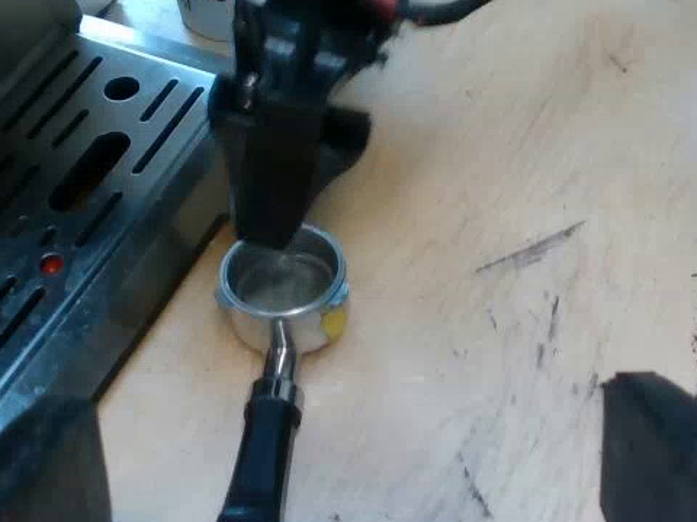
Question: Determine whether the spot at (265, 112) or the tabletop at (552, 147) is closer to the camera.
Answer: spot at (265, 112)

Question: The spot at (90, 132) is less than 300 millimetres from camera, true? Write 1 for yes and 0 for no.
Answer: 0

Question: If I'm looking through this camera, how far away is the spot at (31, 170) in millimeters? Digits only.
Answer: 428

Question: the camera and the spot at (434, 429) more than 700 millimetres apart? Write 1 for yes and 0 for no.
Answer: 0

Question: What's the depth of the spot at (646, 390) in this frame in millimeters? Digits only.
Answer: 110

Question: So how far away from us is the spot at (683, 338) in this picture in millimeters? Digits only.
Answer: 424

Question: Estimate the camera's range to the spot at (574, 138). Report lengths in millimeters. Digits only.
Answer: 507

